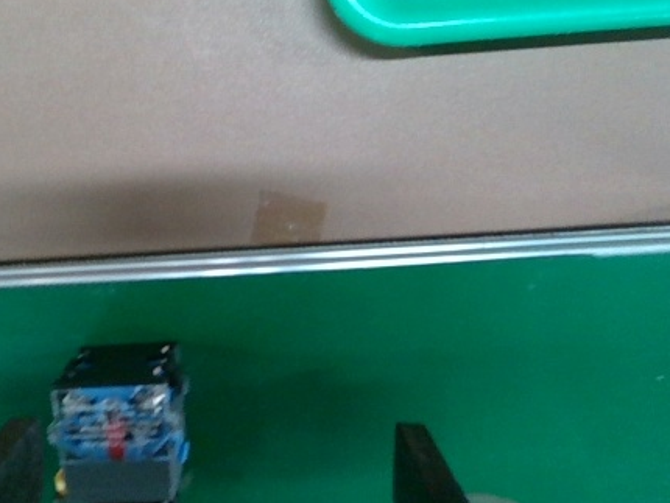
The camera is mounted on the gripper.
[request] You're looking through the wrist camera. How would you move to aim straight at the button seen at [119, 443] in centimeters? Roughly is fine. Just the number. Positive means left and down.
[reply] [3, 0]
